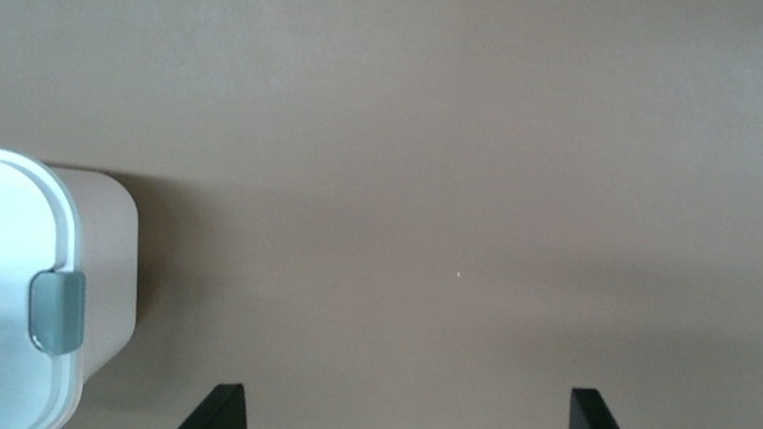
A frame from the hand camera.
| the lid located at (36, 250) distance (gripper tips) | 15.6 inches |
